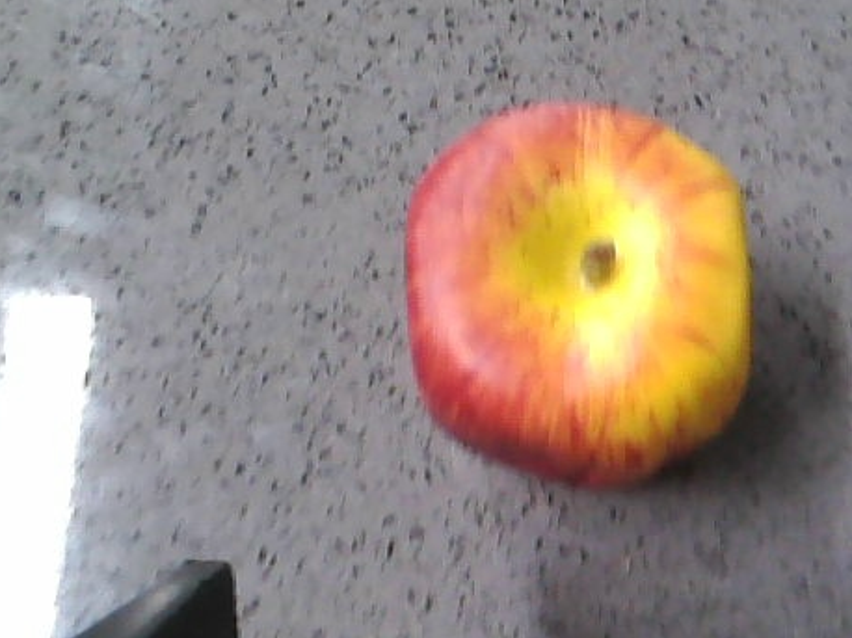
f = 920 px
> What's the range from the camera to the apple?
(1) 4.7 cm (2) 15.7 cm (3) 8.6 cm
2
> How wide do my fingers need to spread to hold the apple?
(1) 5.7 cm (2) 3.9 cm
1
